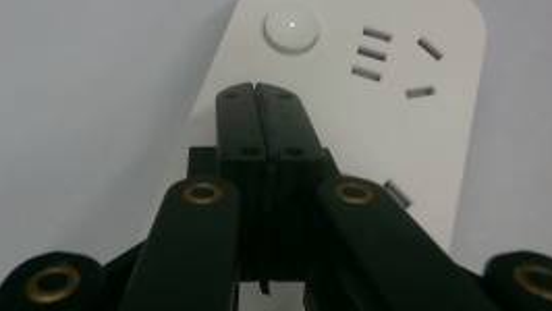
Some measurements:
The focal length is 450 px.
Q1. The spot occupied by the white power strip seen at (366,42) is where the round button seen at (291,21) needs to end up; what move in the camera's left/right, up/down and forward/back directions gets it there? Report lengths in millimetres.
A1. right 20 millimeters, down 6 millimeters, back 0 millimeters

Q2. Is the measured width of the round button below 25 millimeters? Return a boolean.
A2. true

